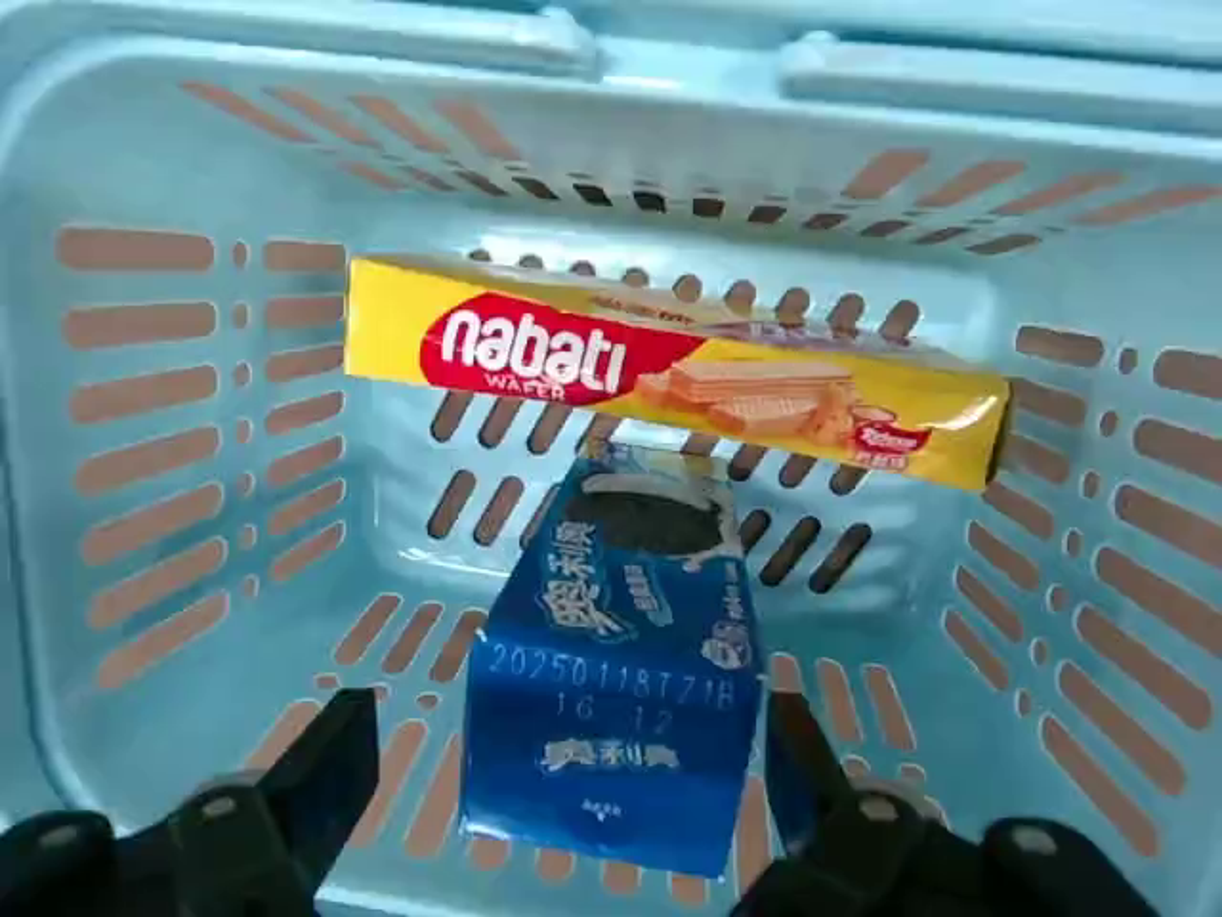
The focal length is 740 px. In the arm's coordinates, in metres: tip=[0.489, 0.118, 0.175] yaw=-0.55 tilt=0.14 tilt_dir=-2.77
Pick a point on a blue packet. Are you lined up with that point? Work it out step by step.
Blue packet: at (619, 671)
Going straight down, the gripper lands at: (575, 709)
Offset right in the picture: about 0.009 m
Offset up in the picture: about 0.009 m
Picture right, in the arm's axes = (cos(yaw), sin(yaw)) = (cos(-0.55), sin(-0.55)) = (0.853, -0.523)
Picture up, in the arm's axes = (-sin(yaw), cos(yaw)) = (0.523, 0.853)
Move = offset right * picture right + offset up * picture up = 0.009 * (0.853, -0.523) + 0.009 * (0.523, 0.853) = (0.012, 0.003) m
New position = tip + move = (0.489, 0.118) + (0.012, 0.003) = (0.501, 0.121) m
Distance to move = sqrt(0.012^2 + 0.003^2) = 0.012 m
Lined up (within 0.02 m)? 0.012 < 0.02, so yes
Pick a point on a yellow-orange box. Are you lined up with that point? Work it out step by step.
Yellow-orange box: at (671, 371)
Going straight down, the gripper lands at: (575, 709)
Offset right in the picture: about 0.017 m
Offset up in the picture: about 0.063 m
Picture right, in the arm's axes = (cos(yaw), sin(yaw)) = (cos(-0.55), sin(-0.55)) = (0.853, -0.523)
Picture up, in the arm's axes = (-sin(yaw), cos(yaw)) = (0.523, 0.853)
Move = offset right * picture right + offset up * picture up = 0.017 * (0.853, -0.523) + 0.063 * (0.523, 0.853) = (0.047, 0.045) m
New position = tip + move = (0.489, 0.118) + (0.047, 0.045) = (0.536, 0.163) m
Distance to move = sqrt(0.047^2 + 0.045^2) = 0.065 m
Lined up (within 0.02 m)? 0.065 >= 0.02, so no
